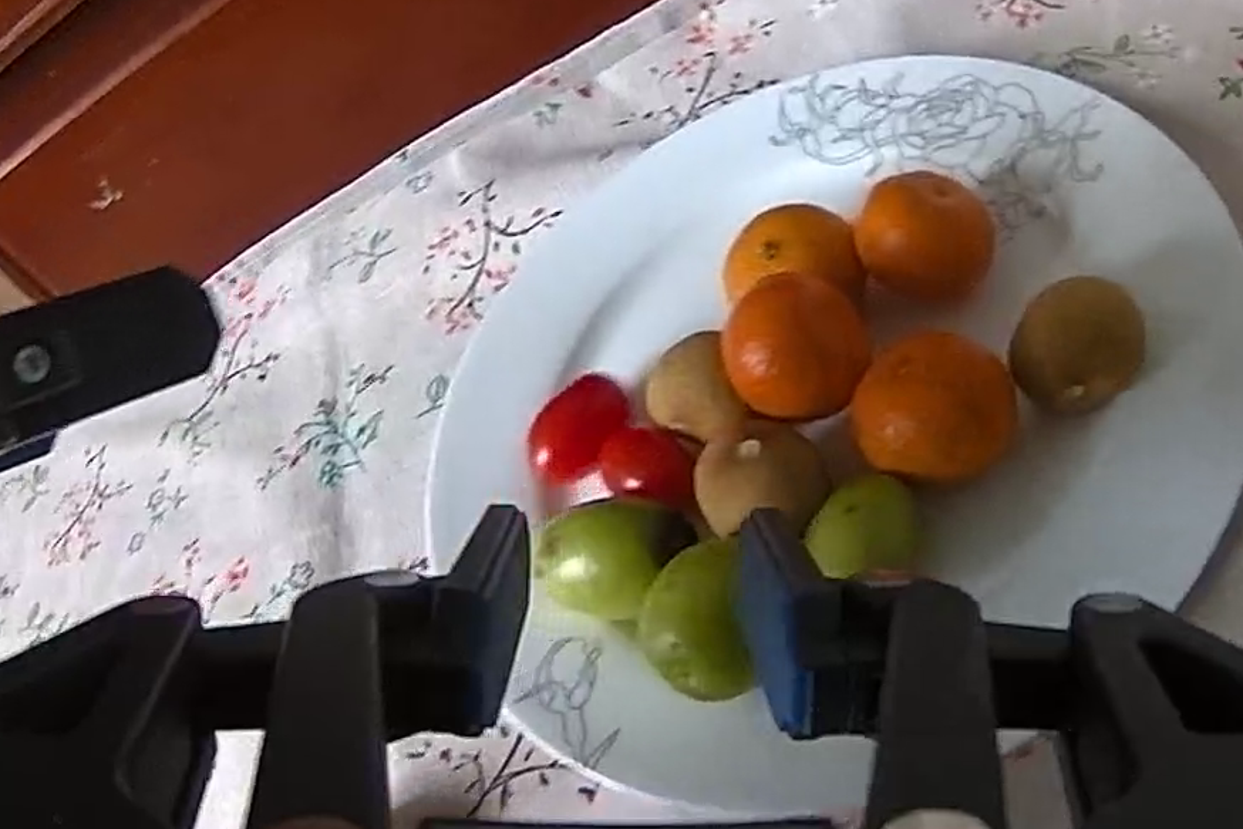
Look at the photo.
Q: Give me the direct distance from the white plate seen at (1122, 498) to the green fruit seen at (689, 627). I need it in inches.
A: 3.5 in.
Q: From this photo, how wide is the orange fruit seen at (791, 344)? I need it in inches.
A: 1.2 in.
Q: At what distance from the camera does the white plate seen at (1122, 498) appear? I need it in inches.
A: 7.4 in.
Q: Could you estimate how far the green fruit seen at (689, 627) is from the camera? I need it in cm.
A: 19.2 cm.
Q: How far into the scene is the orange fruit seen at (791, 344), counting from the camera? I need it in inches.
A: 8.5 in.
